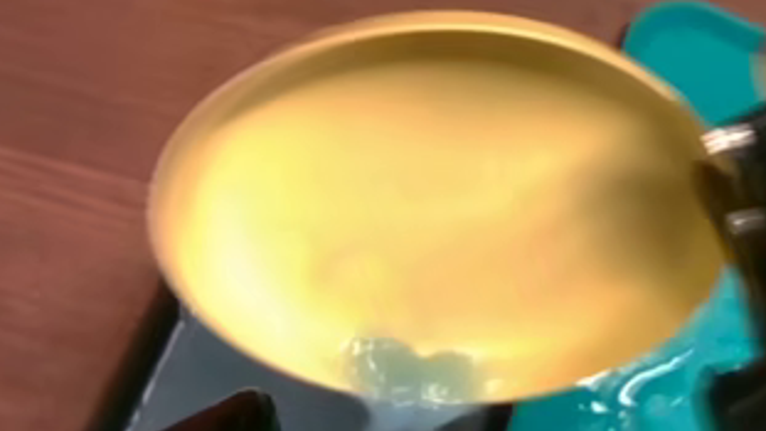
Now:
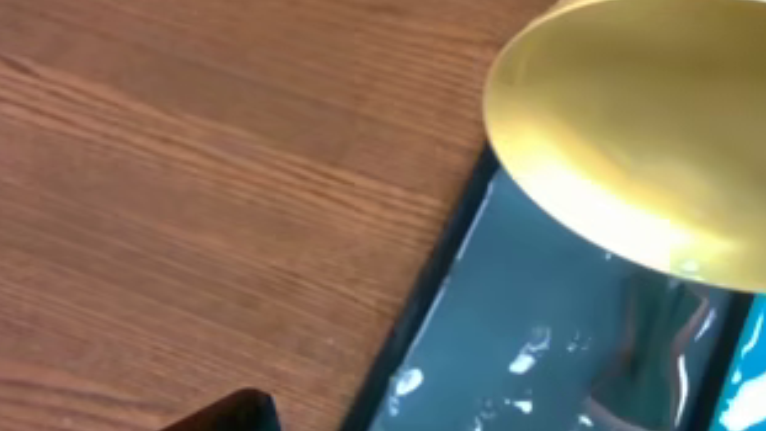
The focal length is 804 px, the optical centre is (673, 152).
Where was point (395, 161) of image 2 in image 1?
[130, 149]
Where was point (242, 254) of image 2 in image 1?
out of view
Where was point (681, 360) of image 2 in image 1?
hidden
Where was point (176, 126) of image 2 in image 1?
out of view
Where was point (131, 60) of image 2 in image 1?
out of view
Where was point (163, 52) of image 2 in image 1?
out of view
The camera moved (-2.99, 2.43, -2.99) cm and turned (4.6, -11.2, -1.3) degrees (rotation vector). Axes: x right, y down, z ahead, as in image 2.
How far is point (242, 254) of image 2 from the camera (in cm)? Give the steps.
Match in image 1: out of view, so can't triangulate
Depth ≈ 47.7 cm
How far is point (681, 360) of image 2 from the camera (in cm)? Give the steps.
Match in image 1: hidden, so can't triangulate
Depth ≈ 49.1 cm
